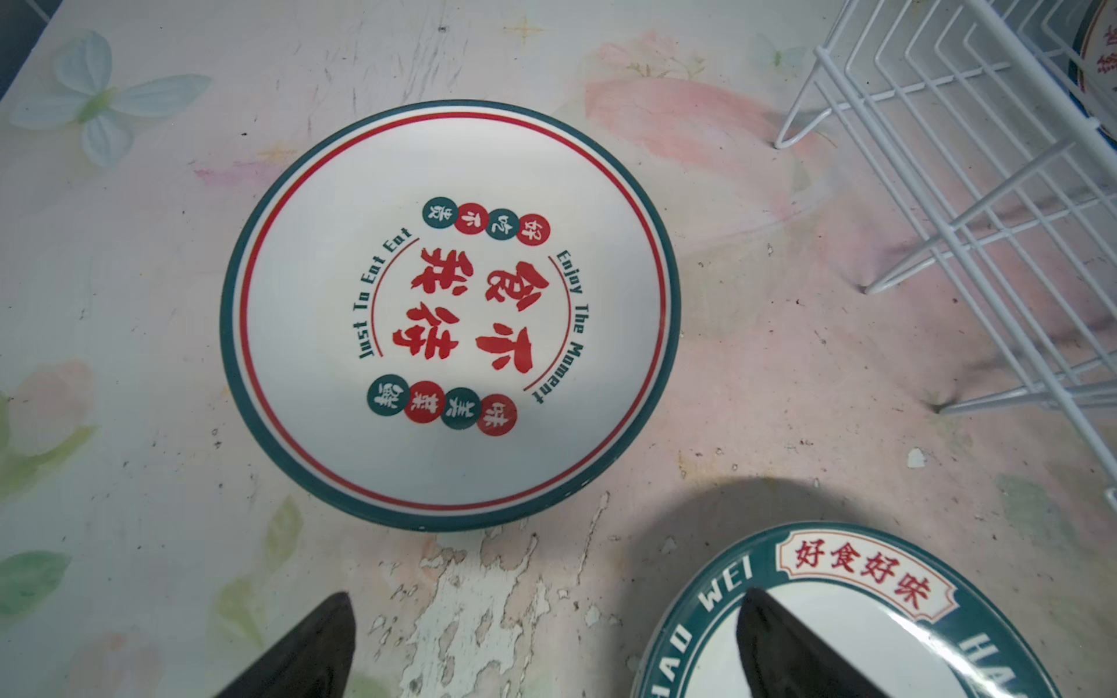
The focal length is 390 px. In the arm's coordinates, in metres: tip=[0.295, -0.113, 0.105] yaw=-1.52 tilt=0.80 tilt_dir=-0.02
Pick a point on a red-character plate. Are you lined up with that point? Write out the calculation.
Red-character plate: at (451, 294)
Going straight down, the gripper lands at: (523, 567)
Offset right in the picture ≈ -0.039 m
Offset up in the picture ≈ 0.119 m
Picture right, in the arm's axes = (cos(yaw), sin(yaw)) = (cos(-1.52), sin(-1.52)) = (0.051, -0.999)
Picture up, in the arm's axes = (-sin(yaw), cos(yaw)) = (0.999, 0.051)
Move = offset right × picture right + offset up × picture up = -0.039 × (0.051, -0.999) + 0.119 × (0.999, 0.051) = (0.117, 0.045) m
Target = tip + move = (0.295, -0.113) + (0.117, 0.045) = (0.412, -0.068) m
Length of the move = √(0.117² + 0.045²) = 0.125 m
Lined up (within 0.02 m)? 0.125 ≥ 0.02, so no
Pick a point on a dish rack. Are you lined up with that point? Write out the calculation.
Dish rack: at (960, 105)
Going straight down, the gripper lands at: (523, 567)
Offset right in the picture ≈ 0.323 m
Offset up in the picture ≈ 0.295 m
Picture right, in the arm's axes = (cos(yaw), sin(yaw)) = (cos(-1.52), sin(-1.52)) = (0.051, -0.999)
Picture up, in the arm's axes = (-sin(yaw), cos(yaw)) = (0.999, 0.051)
Move = offset right × picture right + offset up × picture up = 0.323 × (0.051, -0.999) + 0.295 × (0.999, 0.051) = (0.311, -0.308) m
Target = tip + move = (0.295, -0.113) + (0.311, -0.308) = (0.606, -0.421) m
Length of the move = √(0.311² + (-0.308)²) = 0.438 m
Lined up (within 0.02 m)? 0.438 ≥ 0.02, so no
